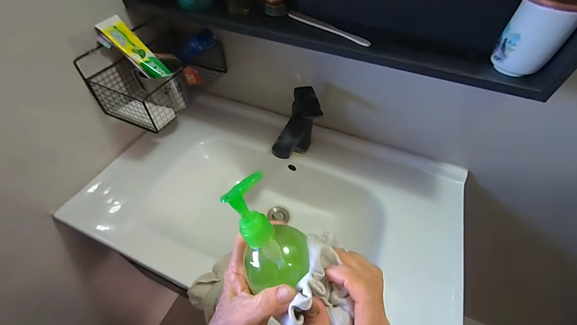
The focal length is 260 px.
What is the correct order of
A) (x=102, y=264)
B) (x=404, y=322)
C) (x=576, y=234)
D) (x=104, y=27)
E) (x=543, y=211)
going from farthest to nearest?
1. (x=543, y=211)
2. (x=576, y=234)
3. (x=102, y=264)
4. (x=104, y=27)
5. (x=404, y=322)

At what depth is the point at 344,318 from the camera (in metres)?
0.212

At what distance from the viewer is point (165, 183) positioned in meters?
0.609

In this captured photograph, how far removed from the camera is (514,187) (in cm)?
129.1

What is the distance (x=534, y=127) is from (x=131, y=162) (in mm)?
1599

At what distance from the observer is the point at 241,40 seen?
0.680 metres

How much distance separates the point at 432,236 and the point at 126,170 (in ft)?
2.233

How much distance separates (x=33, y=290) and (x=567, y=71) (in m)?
1.162

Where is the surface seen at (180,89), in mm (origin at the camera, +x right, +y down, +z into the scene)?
(-240, -161, 579)

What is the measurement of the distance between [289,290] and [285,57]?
0.652 metres

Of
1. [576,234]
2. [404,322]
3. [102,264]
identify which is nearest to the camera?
[404,322]

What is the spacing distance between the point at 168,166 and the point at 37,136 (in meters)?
0.307

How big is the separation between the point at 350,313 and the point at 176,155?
55.8cm

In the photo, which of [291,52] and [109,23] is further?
[291,52]

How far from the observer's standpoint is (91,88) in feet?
1.794

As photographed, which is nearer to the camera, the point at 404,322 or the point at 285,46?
the point at 404,322

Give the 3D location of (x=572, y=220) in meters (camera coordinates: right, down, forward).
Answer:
(1.149, 0.234, 1.059)

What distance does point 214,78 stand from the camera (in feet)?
2.240

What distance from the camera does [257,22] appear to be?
54.4cm

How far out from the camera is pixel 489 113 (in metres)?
1.393

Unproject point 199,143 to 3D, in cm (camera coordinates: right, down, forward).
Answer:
(-22.4, -4.7, 66.1)

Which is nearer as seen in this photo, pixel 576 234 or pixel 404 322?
pixel 404 322

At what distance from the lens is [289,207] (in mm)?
709
